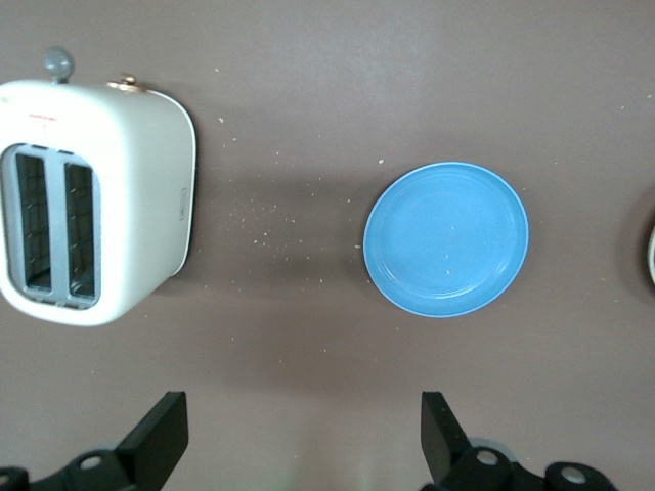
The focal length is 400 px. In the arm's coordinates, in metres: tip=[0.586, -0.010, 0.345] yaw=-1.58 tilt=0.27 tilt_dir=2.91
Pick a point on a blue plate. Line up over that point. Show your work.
Blue plate: at (446, 237)
Spot straight below the gripper: (339, 201)
Gap right in the picture ≈ 0.135 m
Gap up in the picture ≈ -0.046 m
Picture right, in the arm's axes = (cos(yaw), sin(yaw)) = (cos(-1.58), sin(-1.58)) = (-0.009, -1.000)
Picture up, in the arm's axes = (-sin(yaw), cos(yaw)) = (1.000, -0.009)
Move = gap right · picture right + gap up · picture up = 0.135 · (-0.009, -1.000) + (-0.046) · (1.000, -0.009) = (-0.047, -0.135) m
New position = tip + move = (0.586, -0.010) + (-0.047, -0.135) = (0.539, -0.145) m
Length of the move = √((-0.047)² + (-0.135)²) = 0.143 m
Lined up before moving (within 0.02 m)? 0.143 ≥ 0.02, so no
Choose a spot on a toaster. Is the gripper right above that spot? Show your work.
Toaster: at (96, 199)
Spot straight below the gripper: (339, 201)
Gap right in the picture ≈ -0.201 m
Gap up in the picture ≈ 0.041 m
Picture right, in the arm's axes = (cos(yaw), sin(yaw)) = (cos(-1.58), sin(-1.58)) = (-0.009, -1.000)
Picture up, in the arm's axes = (-sin(yaw), cos(yaw)) = (1.000, -0.009)
Move = gap right · picture right + gap up · picture up = -0.201 · (-0.009, -1.000) + 0.041 · (1.000, -0.009) = (0.043, 0.201) m
New position = tip + move = (0.586, -0.010) + (0.043, 0.201) = (0.629, 0.191) m
Length of the move = √(0.043² + 0.201²) = 0.206 m
Lined up (within 0.02 m)? 0.206 ≥ 0.02, so no
